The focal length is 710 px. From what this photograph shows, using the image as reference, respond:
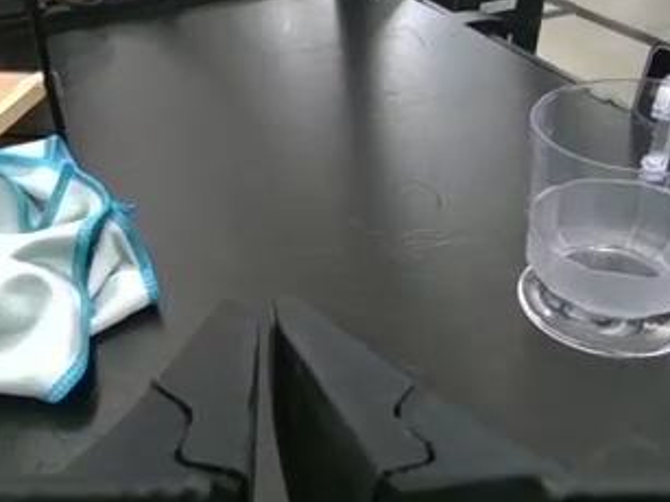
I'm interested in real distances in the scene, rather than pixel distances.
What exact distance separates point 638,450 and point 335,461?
22.0cm

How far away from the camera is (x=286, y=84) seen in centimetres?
52.1

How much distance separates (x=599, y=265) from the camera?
28.1 cm

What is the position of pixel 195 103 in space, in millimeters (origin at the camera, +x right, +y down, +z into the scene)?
(-102, -107, 500)

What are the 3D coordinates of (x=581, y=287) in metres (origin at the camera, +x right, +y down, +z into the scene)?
(0.090, 0.013, 0.290)

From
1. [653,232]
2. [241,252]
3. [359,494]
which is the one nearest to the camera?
[359,494]

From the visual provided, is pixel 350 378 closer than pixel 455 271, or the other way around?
pixel 350 378

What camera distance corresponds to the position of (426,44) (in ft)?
1.88

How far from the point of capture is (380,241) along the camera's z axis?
0.36 metres

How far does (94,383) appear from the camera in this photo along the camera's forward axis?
0.930ft

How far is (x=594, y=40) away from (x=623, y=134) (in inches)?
115.20

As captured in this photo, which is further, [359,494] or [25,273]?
[25,273]

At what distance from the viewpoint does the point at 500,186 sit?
0.40m

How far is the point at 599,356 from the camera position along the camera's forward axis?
30.1 centimetres

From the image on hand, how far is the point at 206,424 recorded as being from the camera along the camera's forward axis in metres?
0.07

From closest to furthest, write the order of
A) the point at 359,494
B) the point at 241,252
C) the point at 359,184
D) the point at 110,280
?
the point at 359,494
the point at 110,280
the point at 241,252
the point at 359,184

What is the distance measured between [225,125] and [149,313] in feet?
0.62

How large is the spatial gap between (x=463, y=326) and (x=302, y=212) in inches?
4.43

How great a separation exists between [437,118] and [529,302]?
0.18 metres

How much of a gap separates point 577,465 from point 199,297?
165 mm

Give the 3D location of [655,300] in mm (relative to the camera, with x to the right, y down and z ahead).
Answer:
(115, 17, 287)

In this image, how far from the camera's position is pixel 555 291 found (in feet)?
0.99

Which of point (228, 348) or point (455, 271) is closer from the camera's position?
point (228, 348)
